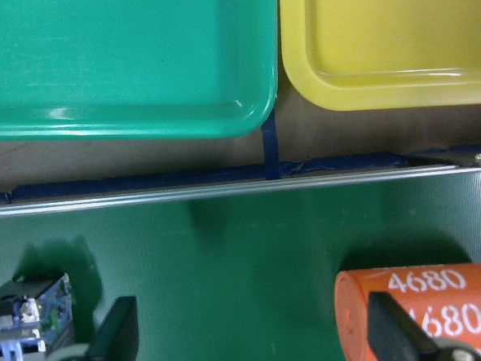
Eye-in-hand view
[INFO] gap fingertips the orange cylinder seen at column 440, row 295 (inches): 3.4
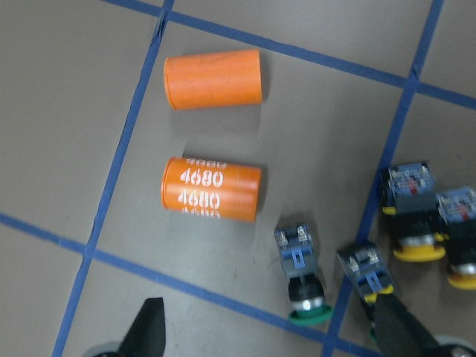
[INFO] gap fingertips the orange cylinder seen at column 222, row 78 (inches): 7.5
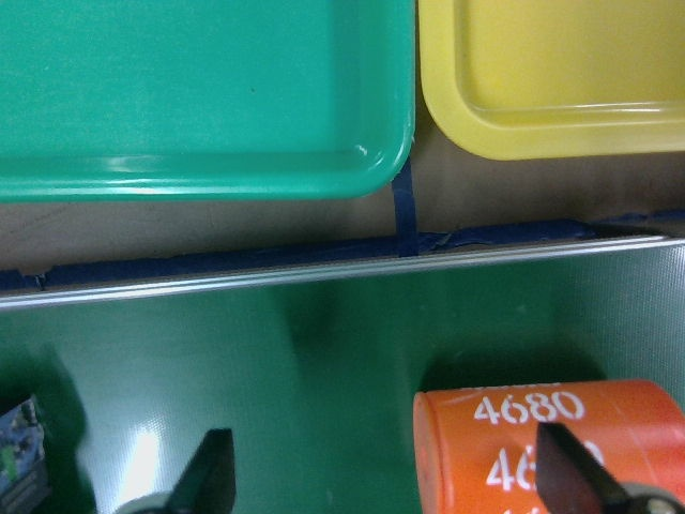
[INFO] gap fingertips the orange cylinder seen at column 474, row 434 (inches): 1.2
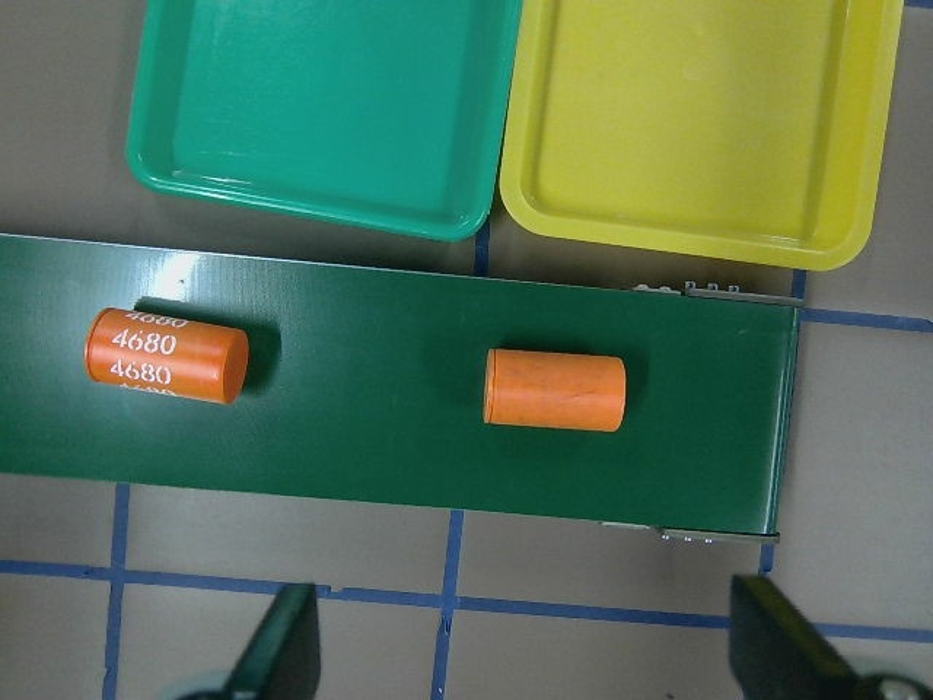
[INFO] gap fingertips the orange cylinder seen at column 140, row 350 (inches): 12.7
